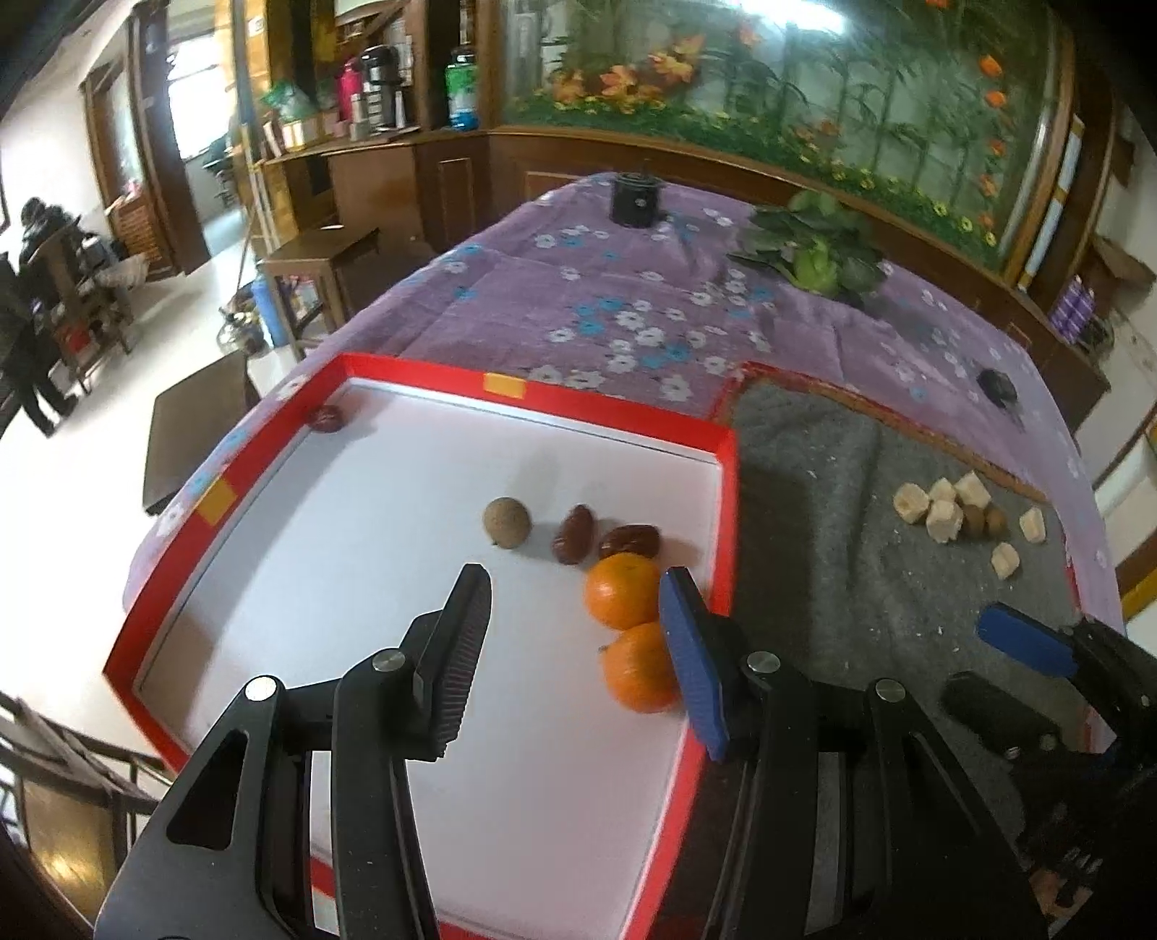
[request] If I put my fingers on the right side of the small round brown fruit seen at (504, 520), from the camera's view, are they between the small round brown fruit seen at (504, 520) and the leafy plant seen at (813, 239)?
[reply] Yes
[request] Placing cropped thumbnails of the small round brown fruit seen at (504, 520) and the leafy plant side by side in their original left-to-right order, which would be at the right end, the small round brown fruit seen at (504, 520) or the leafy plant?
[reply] The leafy plant
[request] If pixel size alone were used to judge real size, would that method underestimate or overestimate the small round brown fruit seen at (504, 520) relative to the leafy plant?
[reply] Overestimate
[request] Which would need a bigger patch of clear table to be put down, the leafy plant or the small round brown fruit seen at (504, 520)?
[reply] The leafy plant
